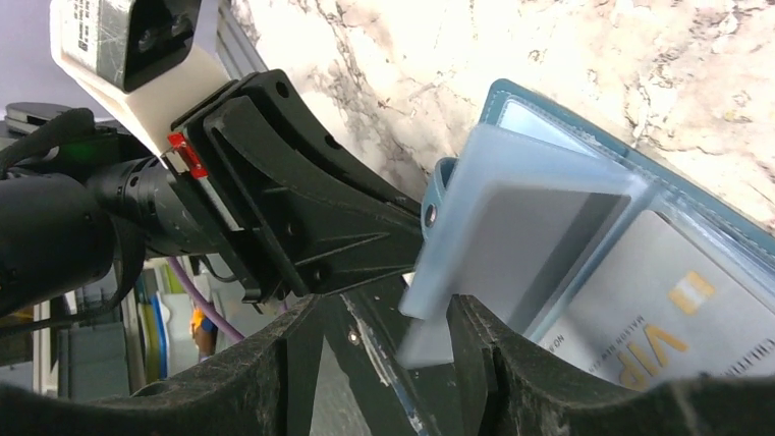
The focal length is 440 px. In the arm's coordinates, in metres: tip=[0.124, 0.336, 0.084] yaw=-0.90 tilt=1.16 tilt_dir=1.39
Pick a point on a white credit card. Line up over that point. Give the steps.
White credit card: pixel (661, 321)
Spot straight below the gripper: (426, 295)
Error right in the picture ≈ 0.058 m
Error up in the picture ≈ -0.004 m
Picture right, in the arm's axes = (cos(yaw), sin(yaw)) = (cos(-0.90), sin(-0.90)) = (0.622, -0.783)
Picture up, in the arm's axes = (-sin(yaw), cos(yaw)) = (0.783, 0.622)
Move = error right × picture right + error up × picture up = 0.058 × (0.622, -0.783) + (-0.004) × (0.783, 0.622) = (0.033, -0.048) m
New position = tip + move = (0.124, 0.336) + (0.033, -0.048) = (0.157, 0.288) m
Distance to move = √(0.033² + (-0.048)²) = 0.058 m
Lined up before moving (within 0.02 m)? 0.058 ≥ 0.02, so no
